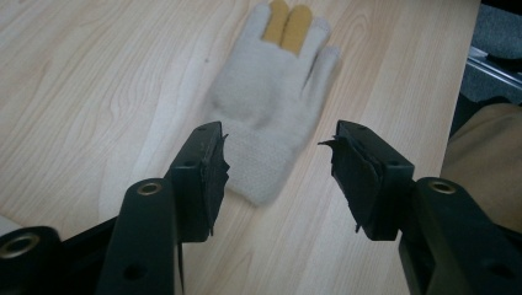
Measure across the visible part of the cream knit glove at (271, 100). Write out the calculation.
Physical size ≈ 9.2 cm
Opposite edges: (219, 73), (316, 124)
Size in pixels = √((316 − 219)² + (124 − 73)²) = 110 px
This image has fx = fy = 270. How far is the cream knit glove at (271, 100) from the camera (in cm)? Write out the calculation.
Depth = focal length × physical size ÷ size in pixels = 270 × 9.2 ÷ 110 = 22.6 cm
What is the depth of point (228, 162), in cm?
20.4
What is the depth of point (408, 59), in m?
0.27
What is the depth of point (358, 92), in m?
0.25
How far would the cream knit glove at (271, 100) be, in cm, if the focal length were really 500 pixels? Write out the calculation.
Depth = focal length × physical size ÷ size in pixels = 500 × 9.2 ÷ 110 = 41.8 cm
